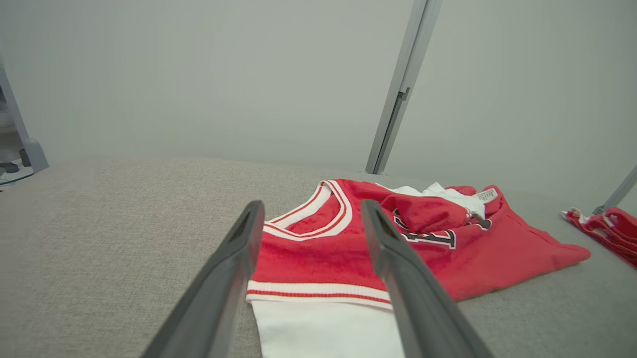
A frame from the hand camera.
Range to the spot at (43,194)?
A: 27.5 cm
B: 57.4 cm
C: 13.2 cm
A
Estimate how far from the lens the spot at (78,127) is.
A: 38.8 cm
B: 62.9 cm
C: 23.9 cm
B
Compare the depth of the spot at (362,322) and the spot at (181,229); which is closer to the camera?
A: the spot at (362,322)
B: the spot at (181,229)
A
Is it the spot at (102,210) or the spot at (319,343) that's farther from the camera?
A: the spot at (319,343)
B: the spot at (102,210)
B
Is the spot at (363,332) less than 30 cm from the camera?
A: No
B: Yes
B
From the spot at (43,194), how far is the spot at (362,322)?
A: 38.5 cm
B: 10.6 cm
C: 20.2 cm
A
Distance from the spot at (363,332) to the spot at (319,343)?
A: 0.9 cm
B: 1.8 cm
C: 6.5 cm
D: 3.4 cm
D
